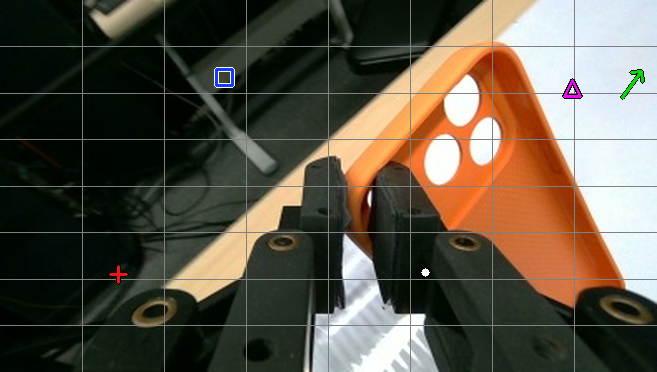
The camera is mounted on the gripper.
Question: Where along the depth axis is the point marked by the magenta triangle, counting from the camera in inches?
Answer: 14.6

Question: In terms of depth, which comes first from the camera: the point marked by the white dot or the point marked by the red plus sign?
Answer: point marked by the white dot

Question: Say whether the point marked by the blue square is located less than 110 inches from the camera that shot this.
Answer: yes

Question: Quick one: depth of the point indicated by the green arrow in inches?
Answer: 13.8

